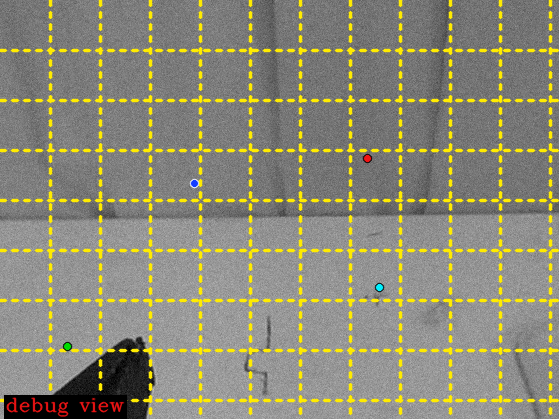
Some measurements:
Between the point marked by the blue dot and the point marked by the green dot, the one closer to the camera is the point marked by the green dot.
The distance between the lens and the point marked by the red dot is 54.0 centimetres.
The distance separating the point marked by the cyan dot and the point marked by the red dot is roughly 10.1 centimetres.
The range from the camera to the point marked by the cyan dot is 51.5 centimetres.
